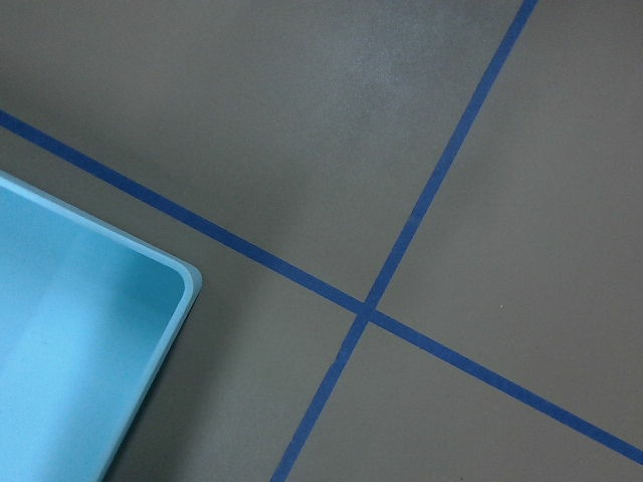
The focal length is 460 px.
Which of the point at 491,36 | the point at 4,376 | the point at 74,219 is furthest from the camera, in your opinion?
the point at 491,36

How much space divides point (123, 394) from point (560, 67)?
41.6cm

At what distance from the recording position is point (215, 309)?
341 mm

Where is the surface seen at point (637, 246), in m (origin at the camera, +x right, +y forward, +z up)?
(0.253, 0.371, -0.006)

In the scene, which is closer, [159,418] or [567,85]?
[159,418]

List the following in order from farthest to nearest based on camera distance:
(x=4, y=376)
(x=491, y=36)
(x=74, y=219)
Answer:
(x=491, y=36) > (x=4, y=376) > (x=74, y=219)

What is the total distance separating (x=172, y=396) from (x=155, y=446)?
38mm

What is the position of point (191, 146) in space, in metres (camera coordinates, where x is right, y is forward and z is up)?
(-0.096, 0.342, 0.069)

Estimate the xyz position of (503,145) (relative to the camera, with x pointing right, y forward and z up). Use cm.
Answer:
(14.3, 36.3, 7.4)

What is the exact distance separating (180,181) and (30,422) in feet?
0.657

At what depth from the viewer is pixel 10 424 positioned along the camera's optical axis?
1.064 feet

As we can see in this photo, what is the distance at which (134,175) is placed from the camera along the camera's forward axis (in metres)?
0.338

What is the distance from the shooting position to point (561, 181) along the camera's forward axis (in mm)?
366

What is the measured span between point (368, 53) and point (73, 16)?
8.58 inches

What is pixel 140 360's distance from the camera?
1.095 feet

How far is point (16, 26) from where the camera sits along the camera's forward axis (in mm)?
333

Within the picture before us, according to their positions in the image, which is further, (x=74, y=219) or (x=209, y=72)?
(x=209, y=72)

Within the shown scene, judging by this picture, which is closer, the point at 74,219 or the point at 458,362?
the point at 74,219

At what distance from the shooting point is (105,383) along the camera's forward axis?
33.0 centimetres

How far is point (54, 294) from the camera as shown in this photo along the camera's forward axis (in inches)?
12.95

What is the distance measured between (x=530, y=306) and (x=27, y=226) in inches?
14.91

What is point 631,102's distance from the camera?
0.373 metres

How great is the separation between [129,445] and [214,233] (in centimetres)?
16.5
